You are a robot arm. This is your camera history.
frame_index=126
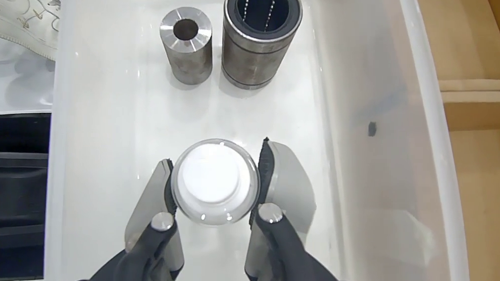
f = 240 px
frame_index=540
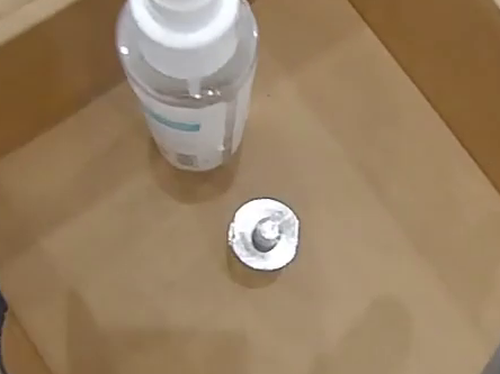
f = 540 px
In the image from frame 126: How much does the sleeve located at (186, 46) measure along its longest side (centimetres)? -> 6.0
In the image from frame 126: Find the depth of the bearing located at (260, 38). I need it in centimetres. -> 14.8
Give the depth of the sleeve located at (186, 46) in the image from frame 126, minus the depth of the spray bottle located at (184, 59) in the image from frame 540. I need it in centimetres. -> 3.4
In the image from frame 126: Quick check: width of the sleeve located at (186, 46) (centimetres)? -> 3.4
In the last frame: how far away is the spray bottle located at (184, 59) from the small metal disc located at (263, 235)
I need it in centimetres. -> 7.5
